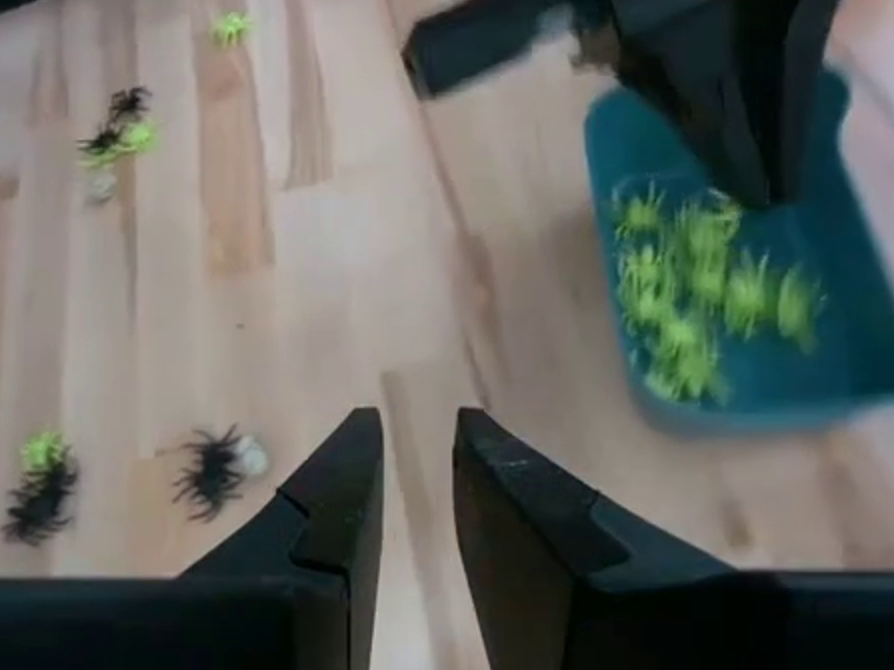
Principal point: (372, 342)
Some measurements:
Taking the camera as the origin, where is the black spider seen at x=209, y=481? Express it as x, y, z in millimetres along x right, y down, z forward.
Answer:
(-76, 70, 311)
